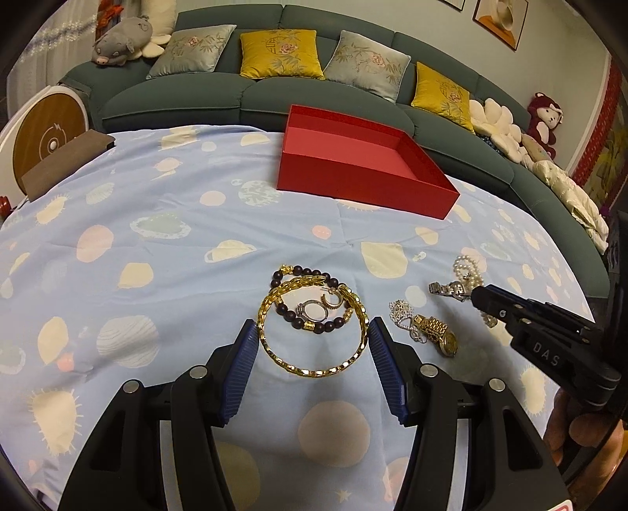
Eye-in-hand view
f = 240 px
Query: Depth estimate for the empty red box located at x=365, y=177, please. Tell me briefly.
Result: Its depth is about 25.8 cm.
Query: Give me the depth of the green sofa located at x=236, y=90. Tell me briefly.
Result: Close to 71.5 cm.
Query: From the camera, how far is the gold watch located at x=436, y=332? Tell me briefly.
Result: That's 17.9 cm.
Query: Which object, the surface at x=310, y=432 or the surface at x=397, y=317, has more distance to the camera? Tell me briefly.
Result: That would be the surface at x=397, y=317.
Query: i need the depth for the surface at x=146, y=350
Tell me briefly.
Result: Around 12.7 cm.
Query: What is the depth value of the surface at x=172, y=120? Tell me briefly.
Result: Roughly 71.0 cm from the viewpoint.
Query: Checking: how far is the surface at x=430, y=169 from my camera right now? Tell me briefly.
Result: About 34.2 cm from the camera.
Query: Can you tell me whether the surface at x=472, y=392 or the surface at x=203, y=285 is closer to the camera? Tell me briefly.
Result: The surface at x=472, y=392 is in front.
